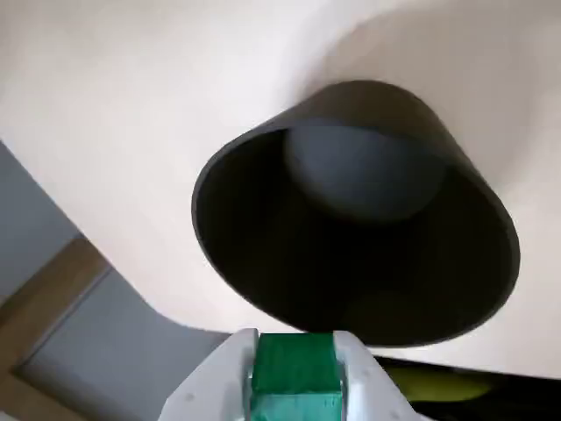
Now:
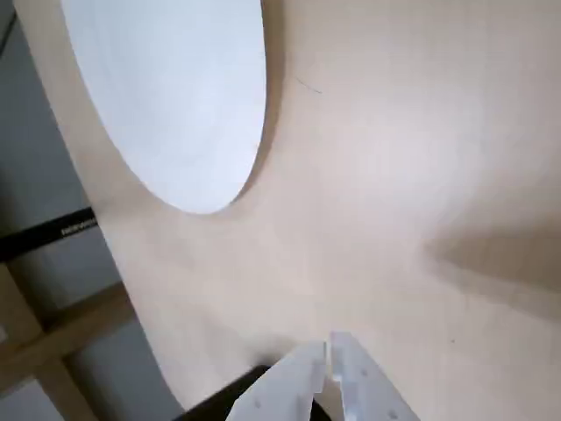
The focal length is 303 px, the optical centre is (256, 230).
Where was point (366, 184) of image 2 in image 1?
out of view
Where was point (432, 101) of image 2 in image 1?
out of view
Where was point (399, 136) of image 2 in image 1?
out of view
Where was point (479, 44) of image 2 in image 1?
out of view
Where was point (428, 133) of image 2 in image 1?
out of view
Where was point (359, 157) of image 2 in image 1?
out of view
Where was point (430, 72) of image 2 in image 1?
out of view
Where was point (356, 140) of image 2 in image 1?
out of view
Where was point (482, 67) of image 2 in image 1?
out of view
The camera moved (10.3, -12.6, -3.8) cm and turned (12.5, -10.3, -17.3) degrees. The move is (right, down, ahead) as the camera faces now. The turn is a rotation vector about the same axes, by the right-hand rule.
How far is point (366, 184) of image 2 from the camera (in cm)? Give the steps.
Match in image 1: out of view, so can't triangulate
Depth by eye ≈ 12.1 cm
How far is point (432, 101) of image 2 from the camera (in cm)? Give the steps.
Match in image 1: out of view, so can't triangulate
Depth by eye ≈ 9.7 cm
